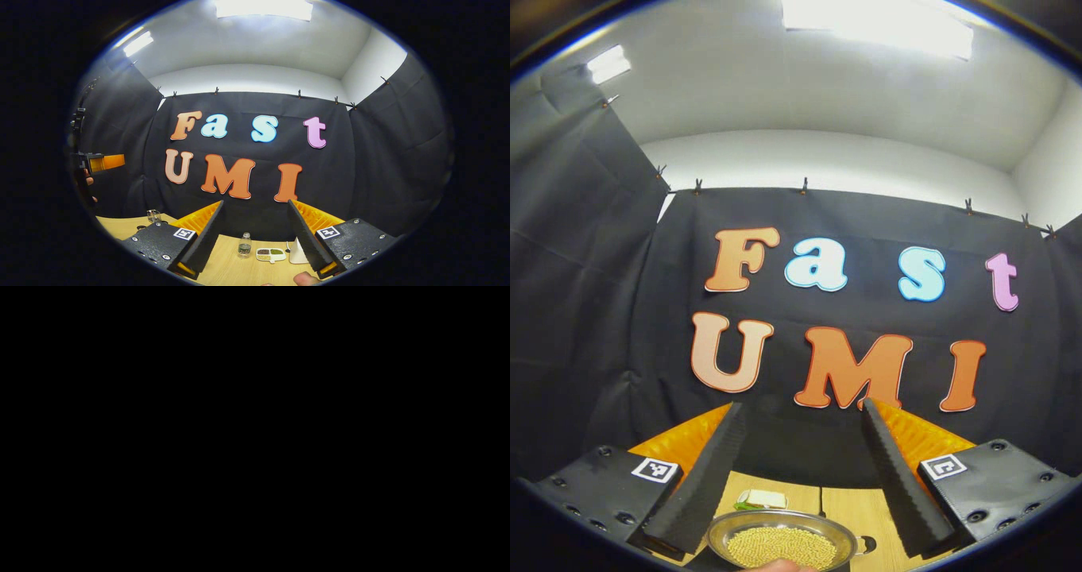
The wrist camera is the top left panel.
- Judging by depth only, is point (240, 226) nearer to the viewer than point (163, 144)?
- Yes.
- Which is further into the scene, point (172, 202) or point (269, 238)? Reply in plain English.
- My answer is point (172, 202).
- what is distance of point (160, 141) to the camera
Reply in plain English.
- Somewhere near 77.0cm.
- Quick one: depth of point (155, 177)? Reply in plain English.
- I'd estimate 70.9cm.
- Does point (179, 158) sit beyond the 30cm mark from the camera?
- Yes.
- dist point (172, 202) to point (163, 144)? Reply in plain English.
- approx 44.7cm
